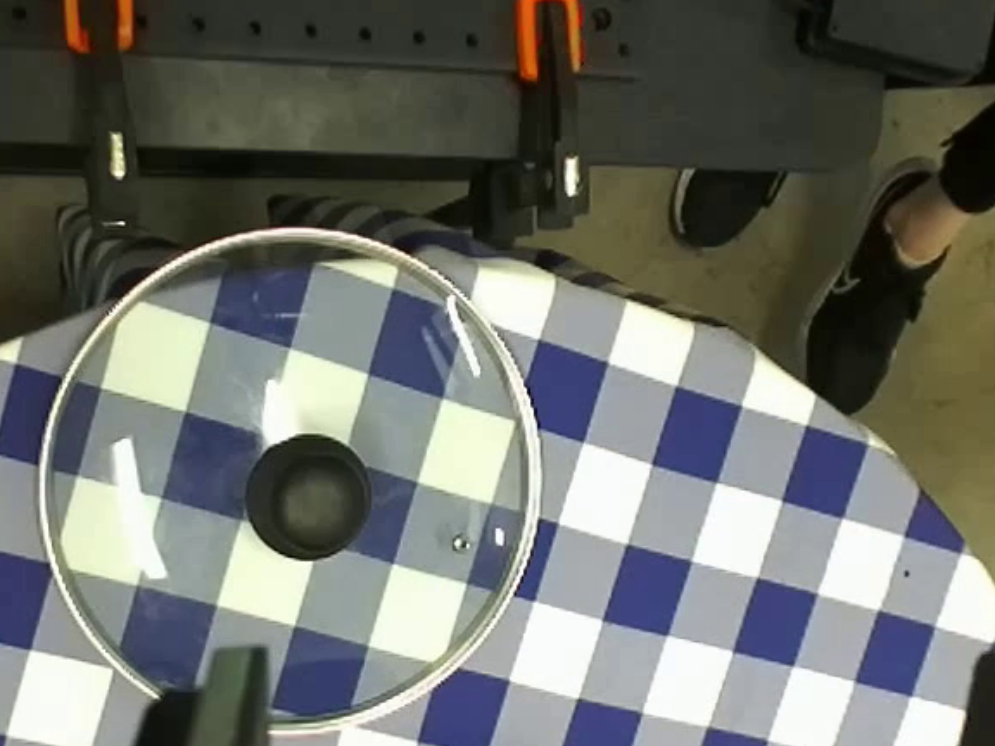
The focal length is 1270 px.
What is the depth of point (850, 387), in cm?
144.9
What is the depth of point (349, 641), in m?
0.642
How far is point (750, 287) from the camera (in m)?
1.517
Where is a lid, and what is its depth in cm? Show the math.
Location: (291, 444)
Opposite edges: (56, 405), (529, 547)
Apparent size = √((529 - 56)² + (547 - 405)²) = 494 px
Real size ≈ 24.4 cm
Depth = focal length · real size / apparent size = 1270 · 24.4 / 494 = 62.7 cm
